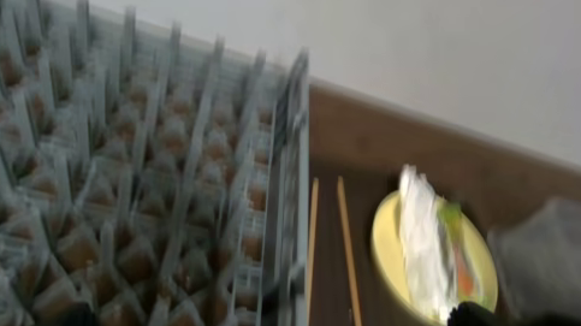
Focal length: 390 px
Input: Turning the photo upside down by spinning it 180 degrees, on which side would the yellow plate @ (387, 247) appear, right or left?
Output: left
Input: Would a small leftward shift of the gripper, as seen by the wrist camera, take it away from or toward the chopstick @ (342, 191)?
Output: away from
